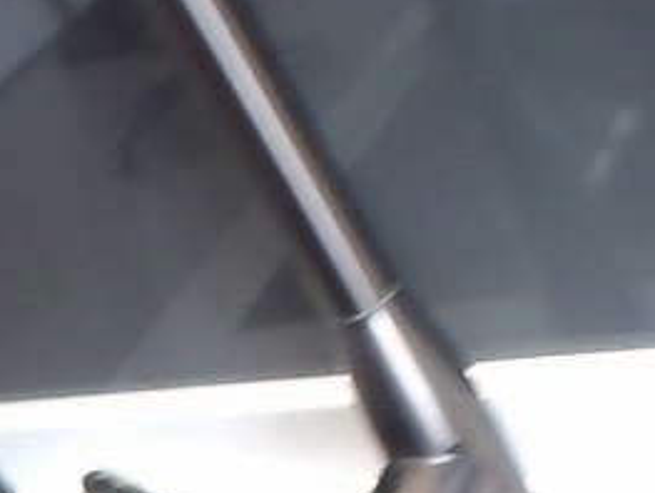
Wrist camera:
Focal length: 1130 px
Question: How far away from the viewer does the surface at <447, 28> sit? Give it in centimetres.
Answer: 37.9cm

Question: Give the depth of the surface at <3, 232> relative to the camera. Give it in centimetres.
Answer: 53.2cm

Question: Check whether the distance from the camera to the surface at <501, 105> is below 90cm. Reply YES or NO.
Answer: YES

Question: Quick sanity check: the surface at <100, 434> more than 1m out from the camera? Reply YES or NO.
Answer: NO

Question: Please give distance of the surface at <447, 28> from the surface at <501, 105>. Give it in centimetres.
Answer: 3.2cm

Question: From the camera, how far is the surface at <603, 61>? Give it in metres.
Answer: 0.360m

